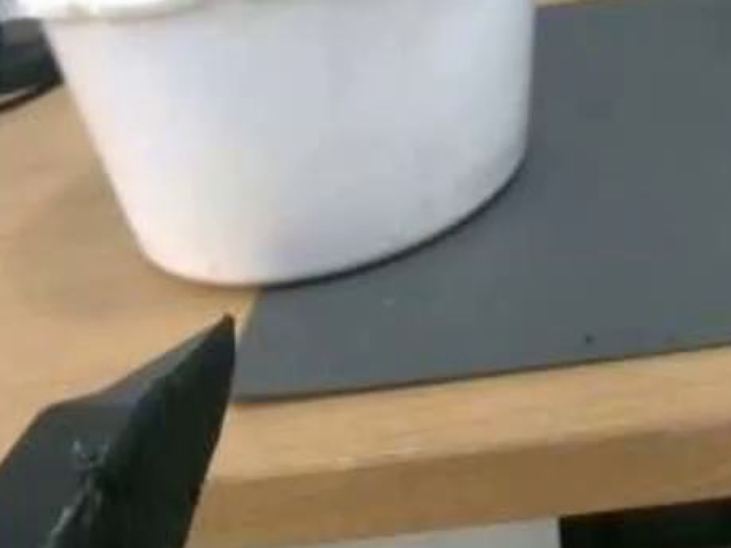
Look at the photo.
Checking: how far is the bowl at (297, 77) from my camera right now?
Around 0.281 m.

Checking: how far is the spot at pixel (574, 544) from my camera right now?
Around 1.199 m.

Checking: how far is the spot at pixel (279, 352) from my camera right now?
Around 0.290 m.

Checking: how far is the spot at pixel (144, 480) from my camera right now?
Around 0.102 m.

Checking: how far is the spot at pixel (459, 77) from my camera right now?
Around 0.300 m.

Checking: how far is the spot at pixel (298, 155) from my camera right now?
Around 0.295 m.

